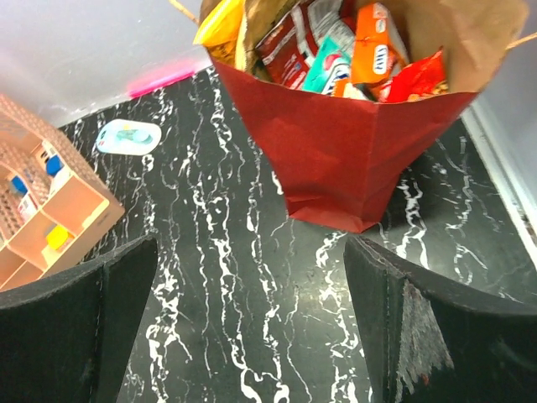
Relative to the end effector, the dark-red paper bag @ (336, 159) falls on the right.
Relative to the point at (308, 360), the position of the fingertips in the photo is higher.
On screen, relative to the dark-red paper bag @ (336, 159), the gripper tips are lower.
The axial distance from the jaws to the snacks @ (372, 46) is 12.4 inches.
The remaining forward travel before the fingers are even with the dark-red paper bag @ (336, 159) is 6.3 inches.
